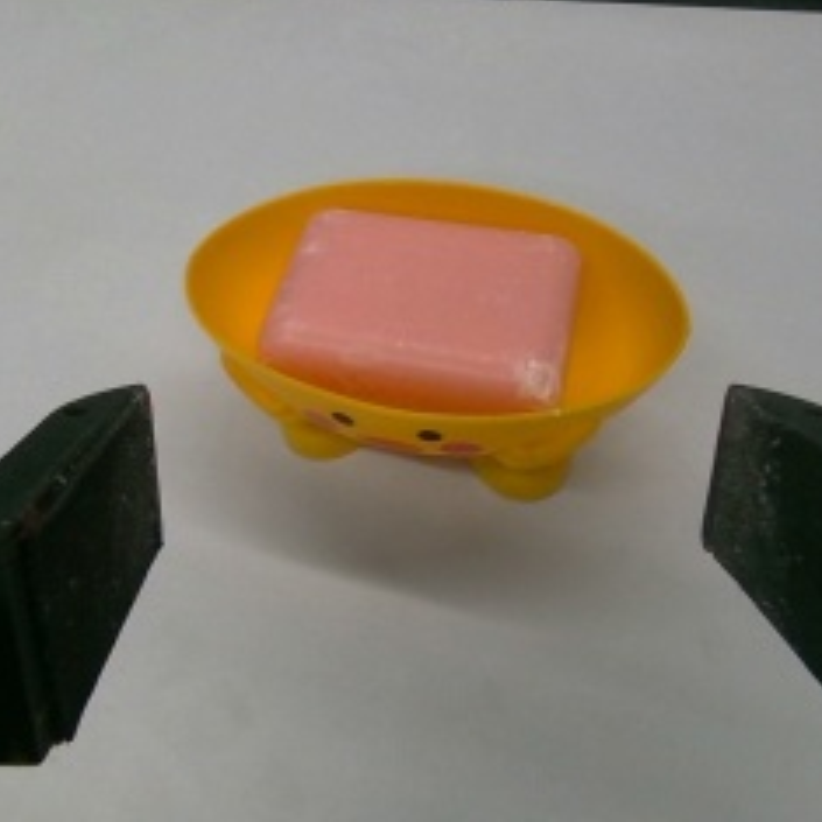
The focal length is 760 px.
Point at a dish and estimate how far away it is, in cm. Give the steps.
Pixel: (634, 313)
Endpoints: (185, 278), (658, 374)
Apparent span = sqrt((658 - 185)^2 + (374 - 278)^2) = 483 px
True span ≈ 12.2 cm
Distance = focal length * true span / apparent span = 760 * 12.2 / 483 = 19.2 cm
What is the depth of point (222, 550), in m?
0.219
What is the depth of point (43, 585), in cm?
7.2
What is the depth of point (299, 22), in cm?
35.9
